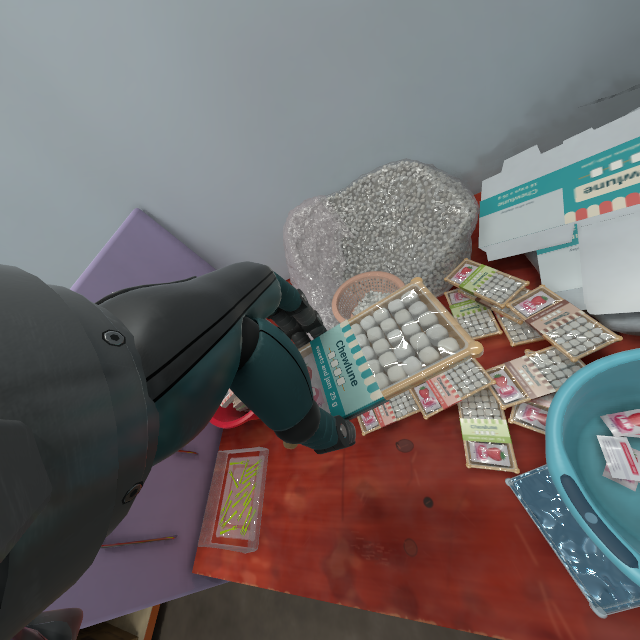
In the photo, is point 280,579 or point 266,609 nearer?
point 280,579

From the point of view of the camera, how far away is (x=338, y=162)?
25.34 inches

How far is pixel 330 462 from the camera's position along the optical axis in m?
0.537

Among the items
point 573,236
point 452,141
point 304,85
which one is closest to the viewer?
point 573,236

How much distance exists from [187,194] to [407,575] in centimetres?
98.5

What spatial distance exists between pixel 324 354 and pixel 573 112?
844 millimetres

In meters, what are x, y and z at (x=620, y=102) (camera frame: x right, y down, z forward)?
(0.665, -0.481, 0.543)

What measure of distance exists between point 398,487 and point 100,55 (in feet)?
3.334

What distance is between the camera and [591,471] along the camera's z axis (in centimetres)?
34.3

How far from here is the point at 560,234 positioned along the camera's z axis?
0.464m

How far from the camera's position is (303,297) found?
179 mm

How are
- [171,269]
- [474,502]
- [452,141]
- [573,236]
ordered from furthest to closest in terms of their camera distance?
1. [171,269]
2. [452,141]
3. [573,236]
4. [474,502]

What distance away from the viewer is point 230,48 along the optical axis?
18.88 inches

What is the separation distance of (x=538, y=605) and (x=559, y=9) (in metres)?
0.941

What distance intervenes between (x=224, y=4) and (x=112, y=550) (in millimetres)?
1037

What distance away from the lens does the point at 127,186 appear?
0.696m

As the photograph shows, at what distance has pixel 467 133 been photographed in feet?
1.939

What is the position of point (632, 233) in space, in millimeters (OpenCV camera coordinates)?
(501, -139, 393)

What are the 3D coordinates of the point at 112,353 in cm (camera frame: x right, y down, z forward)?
(-3.9, 0.6, 4.6)

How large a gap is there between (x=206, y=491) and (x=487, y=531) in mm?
649

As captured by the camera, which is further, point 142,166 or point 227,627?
point 227,627

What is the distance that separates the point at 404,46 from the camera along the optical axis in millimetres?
477

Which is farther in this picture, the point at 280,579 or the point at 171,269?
the point at 171,269
